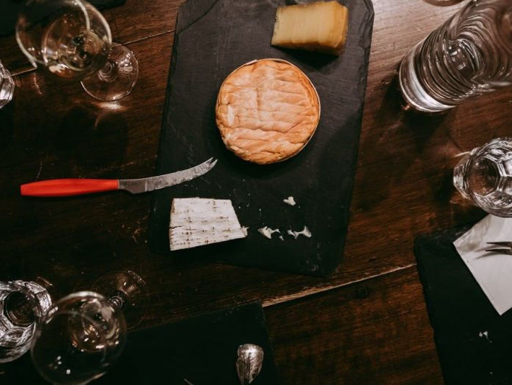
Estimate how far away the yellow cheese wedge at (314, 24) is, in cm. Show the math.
Edge pixels: (273, 28), (348, 27)
Physical size: about 8.0 cm
Apparent size = sqrt((348 - 273)^2 + (28 - 27)^2) = 75 px
Focal length: about 530 px
Distance from the camera = focal length * physical size / apparent size = 530 * 8.0 / 75 = 56.5 cm
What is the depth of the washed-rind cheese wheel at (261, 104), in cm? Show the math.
Edge pixels: (214, 111), (320, 111)
Physical size: about 11.2 cm
Apparent size = 320 - 214 = 106 px
Distance from the camera = focal length * physical size / apparent size = 530 * 11.2 / 106 = 56.0 cm
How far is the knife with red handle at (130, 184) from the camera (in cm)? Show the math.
Edge pixels: (20, 193), (213, 167)
Physical size: about 20.9 cm
Apparent size = sqrt((213 - 20)^2 + (193 - 167)^2) = 195 px
Distance from the camera = focal length * physical size / apparent size = 530 * 20.9 / 195 = 56.8 cm
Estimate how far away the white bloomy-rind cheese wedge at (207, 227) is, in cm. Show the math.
Edge pixels: (169, 240), (245, 228)
Physical size: about 8.3 cm
Apparent size = sqrt((245 - 169)^2 + (240 - 228)^2) = 77 px
Distance from the camera = focal length * physical size / apparent size = 530 * 8.3 / 77 = 57.1 cm
